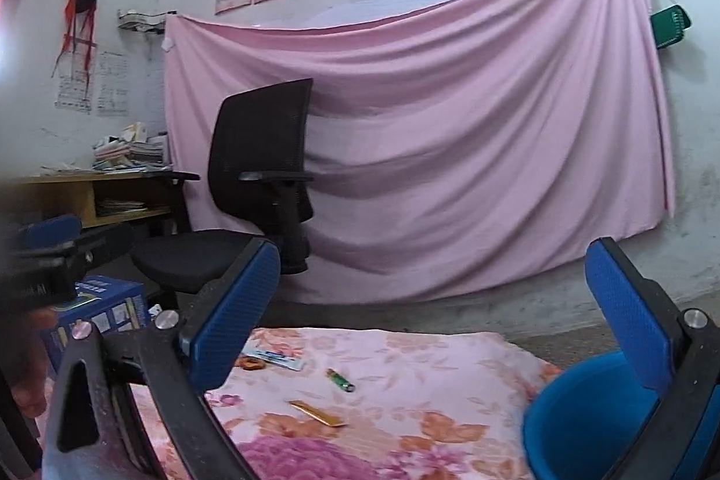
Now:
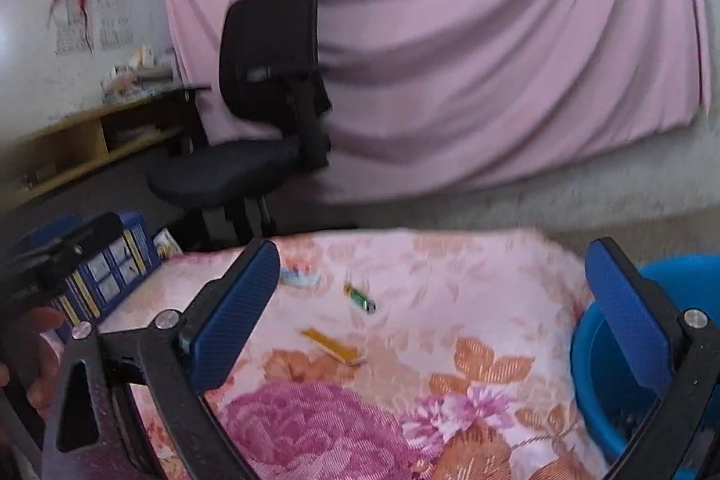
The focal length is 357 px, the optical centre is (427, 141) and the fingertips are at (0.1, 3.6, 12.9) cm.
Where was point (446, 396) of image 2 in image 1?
[414, 451]
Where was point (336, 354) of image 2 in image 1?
[321, 419]
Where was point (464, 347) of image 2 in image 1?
[429, 418]
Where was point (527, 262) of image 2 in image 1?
[486, 357]
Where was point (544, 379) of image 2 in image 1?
[496, 441]
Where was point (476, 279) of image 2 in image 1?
[441, 369]
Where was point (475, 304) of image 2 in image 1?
[439, 388]
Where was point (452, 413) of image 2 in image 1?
[419, 463]
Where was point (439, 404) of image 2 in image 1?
[408, 457]
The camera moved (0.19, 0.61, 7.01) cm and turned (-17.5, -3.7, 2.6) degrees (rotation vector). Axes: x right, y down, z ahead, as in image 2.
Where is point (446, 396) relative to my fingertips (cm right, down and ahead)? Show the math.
Same point in image 1: (414, 451)
Lens distortion: too large to triangulate
Depth ≈ 17.1 cm
Right of the camera ≈ 1.1 cm
Down from the camera ≈ 15.1 cm
Offset = (right, down, depth) - fingertips = (1.1, 15.1, 17.1) - (0.1, 3.6, 12.9) = (1.0, 11.5, 4.2) cm
Between the fingers? no
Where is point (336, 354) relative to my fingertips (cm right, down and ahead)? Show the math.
Same point in image 1: (321, 419)
Lens distortion: too large to triangulate
Depth ≈ 21.6 cm
Right of the camera ≈ -6.5 cm
Down from the camera ≈ 15.3 cm
Offset = (right, down, depth) - fingertips = (-6.5, 15.3, 21.6) - (0.1, 3.6, 12.9) = (-6.6, 11.7, 8.7) cm
Between the fingers? no
